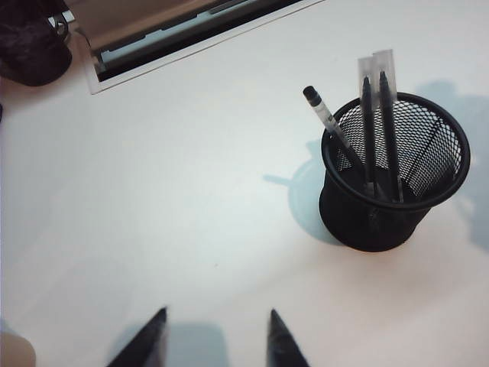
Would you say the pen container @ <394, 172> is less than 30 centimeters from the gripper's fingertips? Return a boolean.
True
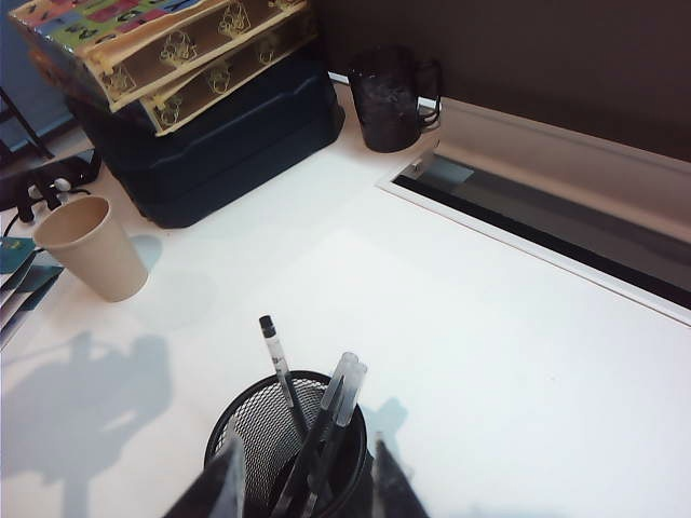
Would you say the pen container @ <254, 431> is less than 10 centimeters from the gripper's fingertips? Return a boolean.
False
